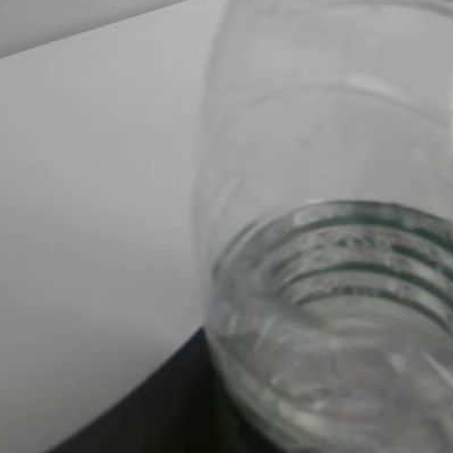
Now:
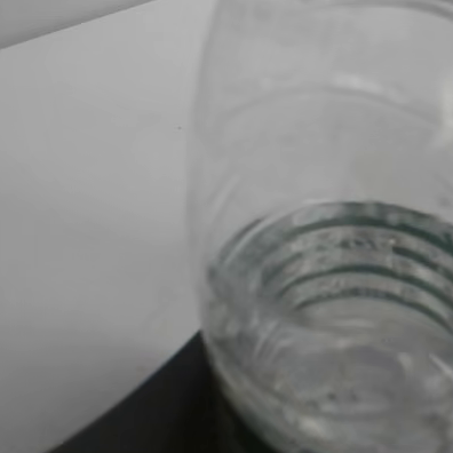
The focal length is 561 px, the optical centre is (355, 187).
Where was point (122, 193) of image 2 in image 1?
[156, 189]
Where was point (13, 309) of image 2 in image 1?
[49, 299]
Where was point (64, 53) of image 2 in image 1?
[98, 50]
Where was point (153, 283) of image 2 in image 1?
[186, 278]
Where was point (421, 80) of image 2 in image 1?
[451, 83]
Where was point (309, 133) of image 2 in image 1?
[339, 133]
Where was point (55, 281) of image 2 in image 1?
[90, 274]
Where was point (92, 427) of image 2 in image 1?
on the gripper
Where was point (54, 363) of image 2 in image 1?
[89, 354]
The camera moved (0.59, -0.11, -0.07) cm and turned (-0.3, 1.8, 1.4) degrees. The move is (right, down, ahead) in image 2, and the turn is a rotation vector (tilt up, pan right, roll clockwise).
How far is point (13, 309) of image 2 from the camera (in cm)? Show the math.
In image 1: (49, 299)
Lens distortion: small
Corrected for the turn = (49, 299) rotated by (0.3, -1.8, -1.4) degrees = (29, 306)
Disparity in x = 29 - 13 = 16 px
Pixels from centre = 29 - 355 = -326 px
Depth = (focal length * move right - pixels from centre * move ahead) / disparity = (561 * 0.59 - (-326) * (-0.07)) / 16 = (330.99 - 22.82) / 16 = 308.17 / 16 = 19.3 cm
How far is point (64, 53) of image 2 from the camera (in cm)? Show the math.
In image 1: (98, 50)
Lens distortion: small
Corrected for the turn = (98, 50) rotated by (0.3, -1.8, -1.4) degrees = (73, 51)
Disparity in x = 73 - 64 = 9 px, too small to triangulate
Estimated depth ~ 40.3 cm
